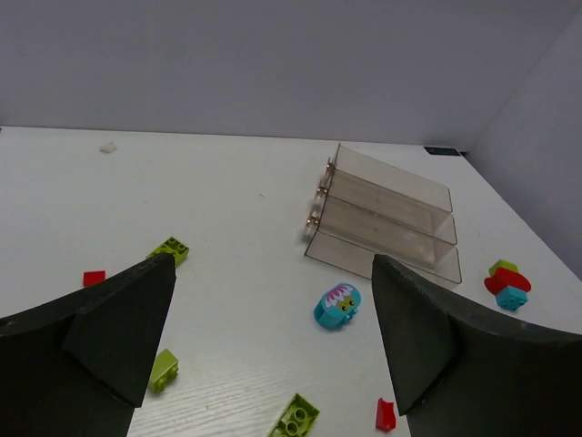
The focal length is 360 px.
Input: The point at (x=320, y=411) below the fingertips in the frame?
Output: yes
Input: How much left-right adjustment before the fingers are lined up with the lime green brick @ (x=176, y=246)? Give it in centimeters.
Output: left: 14.0 cm
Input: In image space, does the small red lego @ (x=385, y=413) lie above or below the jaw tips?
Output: below
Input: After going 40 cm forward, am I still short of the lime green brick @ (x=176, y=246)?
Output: no
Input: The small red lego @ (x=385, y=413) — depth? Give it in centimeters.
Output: around 40.4 cm
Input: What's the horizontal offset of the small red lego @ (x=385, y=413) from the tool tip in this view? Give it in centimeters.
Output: right: 12.1 cm
